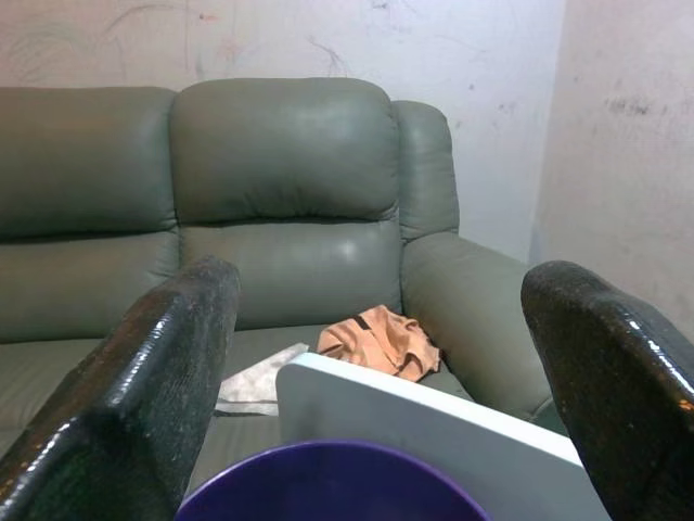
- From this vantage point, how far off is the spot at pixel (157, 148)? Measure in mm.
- 977 mm
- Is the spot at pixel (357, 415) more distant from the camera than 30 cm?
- yep
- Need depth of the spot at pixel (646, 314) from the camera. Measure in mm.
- 68 mm
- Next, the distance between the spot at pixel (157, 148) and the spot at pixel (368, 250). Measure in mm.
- 520 mm
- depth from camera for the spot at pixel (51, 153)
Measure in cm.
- 92.9 cm
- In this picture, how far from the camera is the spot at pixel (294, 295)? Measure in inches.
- 37.8 in
